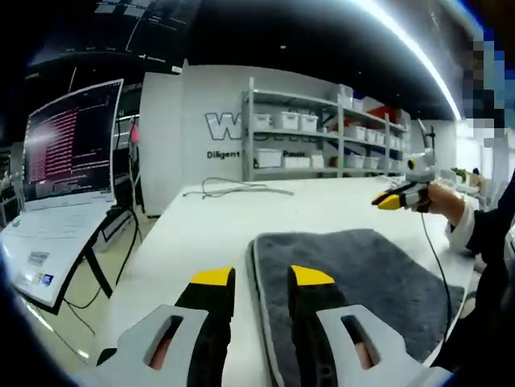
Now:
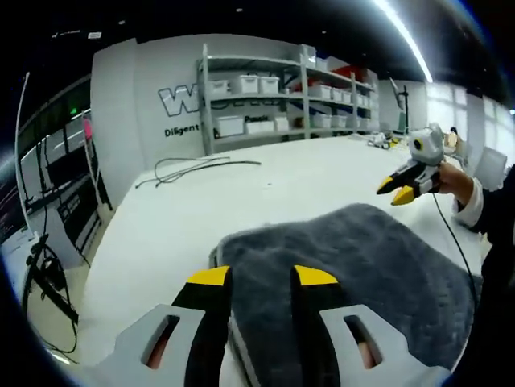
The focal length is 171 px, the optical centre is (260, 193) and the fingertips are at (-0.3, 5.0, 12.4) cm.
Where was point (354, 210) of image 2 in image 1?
[361, 232]
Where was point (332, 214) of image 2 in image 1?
[342, 233]
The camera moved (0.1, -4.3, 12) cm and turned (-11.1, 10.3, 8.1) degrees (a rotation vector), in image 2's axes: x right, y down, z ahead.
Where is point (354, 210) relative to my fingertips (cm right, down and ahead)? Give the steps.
Same point in image 1: (361, 232)
Lens distortion: too large to triangulate
Estimated depth: about 30.1 cm
Right of the camera: about 18.6 cm
Down from the camera: about 3.3 cm
Offset = (right, down, depth) - fingertips = (18.6, 3.3, 30.1) - (-0.3, 5.0, 12.4) = (18.9, -1.7, 17.7) cm
Between the fingers? no
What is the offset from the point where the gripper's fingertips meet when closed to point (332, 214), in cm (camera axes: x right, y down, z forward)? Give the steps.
Same point in image 1: (342, 233)
Lens distortion: too large to triangulate
Estimated depth: about 30.0 cm
Right of the camera: about 13.6 cm
Down from the camera: about 3.9 cm
Offset = (right, down, depth) - fingertips = (13.6, 3.9, 30.0) - (-0.3, 5.0, 12.4) = (13.9, -1.1, 17.6) cm
Between the fingers? no
